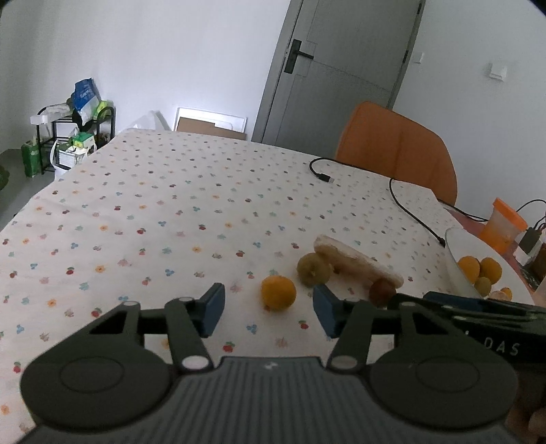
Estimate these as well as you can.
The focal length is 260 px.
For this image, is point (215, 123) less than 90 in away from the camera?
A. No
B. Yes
B. Yes
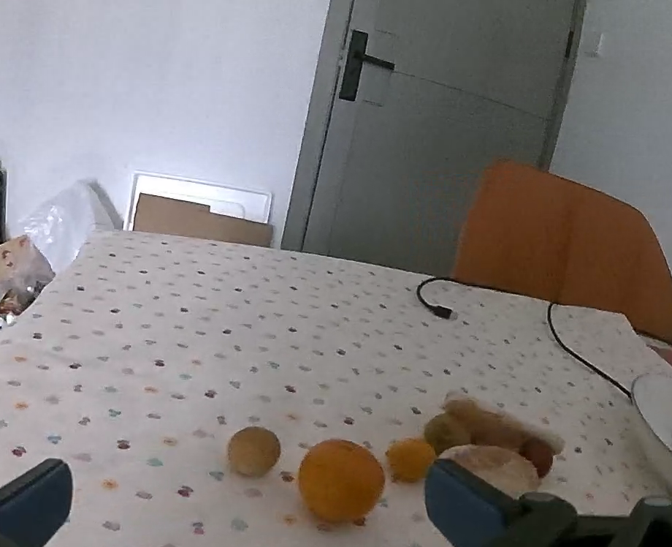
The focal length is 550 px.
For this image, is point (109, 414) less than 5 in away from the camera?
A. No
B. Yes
A. No
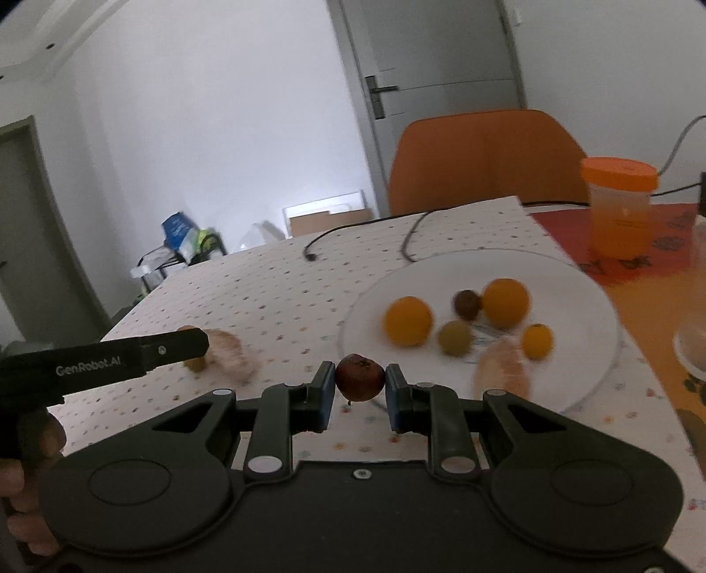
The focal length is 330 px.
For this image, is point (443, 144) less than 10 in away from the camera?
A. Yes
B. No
B. No
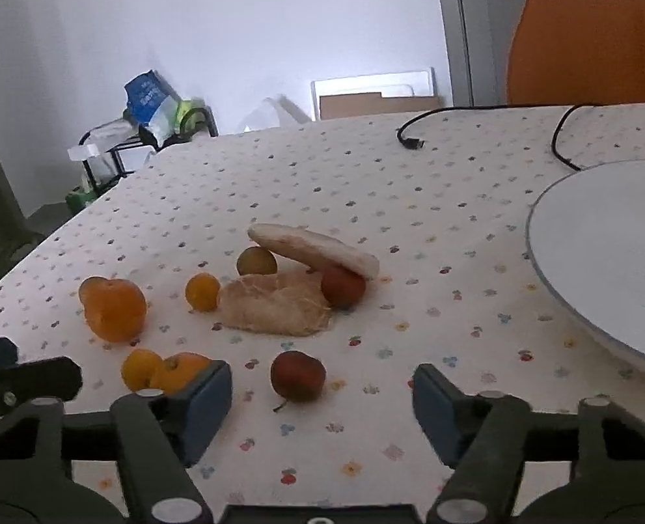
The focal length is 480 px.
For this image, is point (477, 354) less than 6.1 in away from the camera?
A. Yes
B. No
B. No
